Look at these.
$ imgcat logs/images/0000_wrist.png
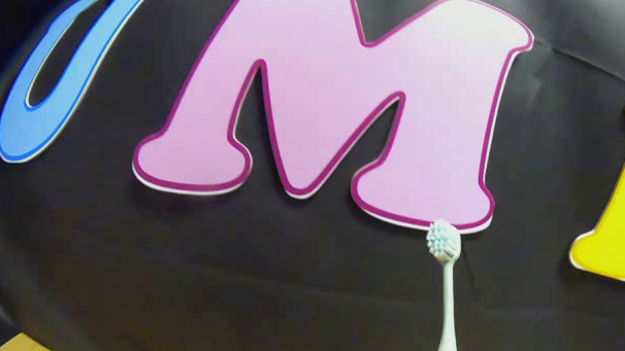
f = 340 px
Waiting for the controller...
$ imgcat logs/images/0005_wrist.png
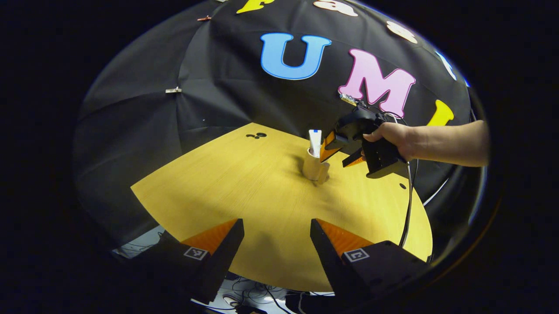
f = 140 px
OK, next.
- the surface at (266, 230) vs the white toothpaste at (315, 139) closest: The surface at (266, 230).
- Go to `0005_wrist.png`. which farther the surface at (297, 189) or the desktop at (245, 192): The surface at (297, 189).
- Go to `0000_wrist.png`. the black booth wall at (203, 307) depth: 31.0 centimetres.
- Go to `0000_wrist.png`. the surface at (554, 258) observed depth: 28.8 centimetres.
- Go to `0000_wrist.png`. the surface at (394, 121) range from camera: 30.2 centimetres.
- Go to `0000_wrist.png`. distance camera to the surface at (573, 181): 29.2 centimetres.
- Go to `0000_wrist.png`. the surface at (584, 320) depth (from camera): 27.7 centimetres.
